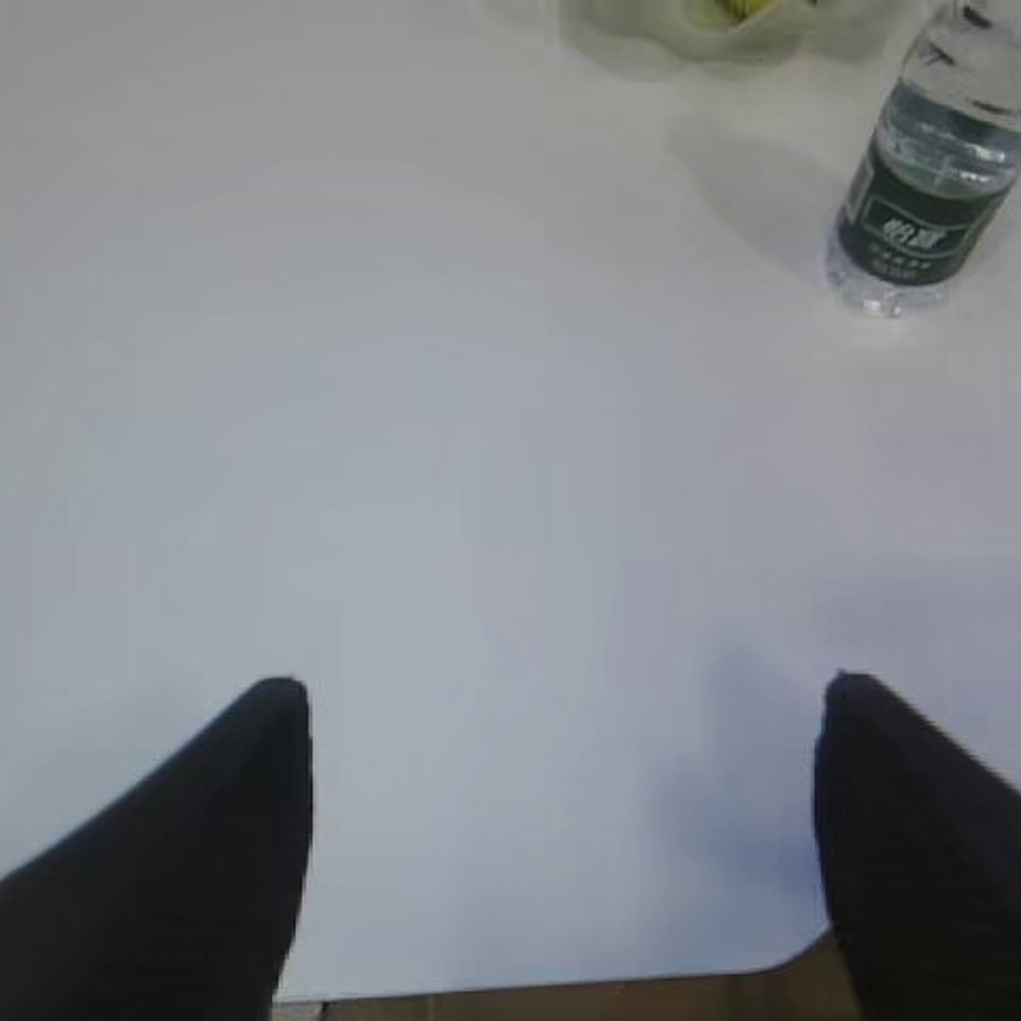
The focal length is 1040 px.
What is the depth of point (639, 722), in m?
0.384
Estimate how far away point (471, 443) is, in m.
0.435
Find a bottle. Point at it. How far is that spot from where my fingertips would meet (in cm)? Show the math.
Where the fingertips would meet: at (564, 751), depth ≈ 12.0 cm
Bottle: at (966, 111), depth ≈ 38.4 cm
Ahead = object depth − fingertip depth = 38.4 − 12.0 = 26.4 cm
Right of the fingertips ≈ 15.1 cm
Down from the fingertips ≈ -16.4 cm
Distance = √(ahead² + right² + down²) = √(26.4² + 15.1² + (-16.4)²) = 34.6 cm
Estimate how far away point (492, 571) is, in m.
0.409
